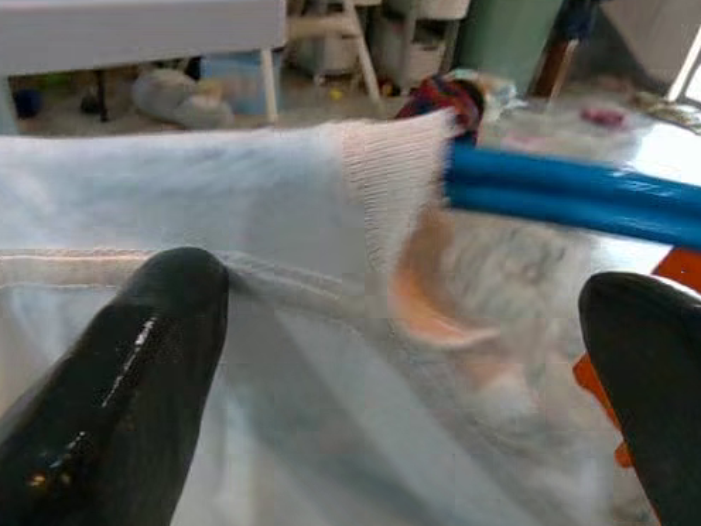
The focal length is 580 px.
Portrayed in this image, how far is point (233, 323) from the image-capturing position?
0.337ft

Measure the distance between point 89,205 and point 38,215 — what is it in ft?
0.037

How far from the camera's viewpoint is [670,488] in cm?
7.6

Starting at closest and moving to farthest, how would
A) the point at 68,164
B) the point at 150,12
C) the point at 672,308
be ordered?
the point at 672,308
the point at 68,164
the point at 150,12

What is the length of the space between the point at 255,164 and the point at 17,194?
52 mm

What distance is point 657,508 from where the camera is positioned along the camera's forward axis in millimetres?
81

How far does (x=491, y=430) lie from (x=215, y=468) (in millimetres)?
58

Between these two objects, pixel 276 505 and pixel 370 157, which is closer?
pixel 370 157

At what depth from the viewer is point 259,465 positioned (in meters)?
0.120

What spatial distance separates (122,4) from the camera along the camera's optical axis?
0.413 metres

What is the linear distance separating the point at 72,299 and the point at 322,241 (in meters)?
0.055

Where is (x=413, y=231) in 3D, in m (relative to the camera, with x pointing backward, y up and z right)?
(-0.089, 0.005, 0.010)

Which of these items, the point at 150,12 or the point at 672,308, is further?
the point at 150,12

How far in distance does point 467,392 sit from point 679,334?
3.6cm

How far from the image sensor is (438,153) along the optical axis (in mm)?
83

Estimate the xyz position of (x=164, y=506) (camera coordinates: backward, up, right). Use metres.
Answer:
(-0.073, -0.031, -0.023)

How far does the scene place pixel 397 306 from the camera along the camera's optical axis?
0.305 ft

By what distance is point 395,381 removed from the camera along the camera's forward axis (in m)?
0.100

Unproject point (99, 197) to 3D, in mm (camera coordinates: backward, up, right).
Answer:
(-105, 12, -46)

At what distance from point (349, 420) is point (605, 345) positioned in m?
0.048

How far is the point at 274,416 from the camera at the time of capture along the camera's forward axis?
0.114 metres

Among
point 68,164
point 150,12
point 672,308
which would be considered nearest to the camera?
point 672,308

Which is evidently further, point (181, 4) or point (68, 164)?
point (181, 4)
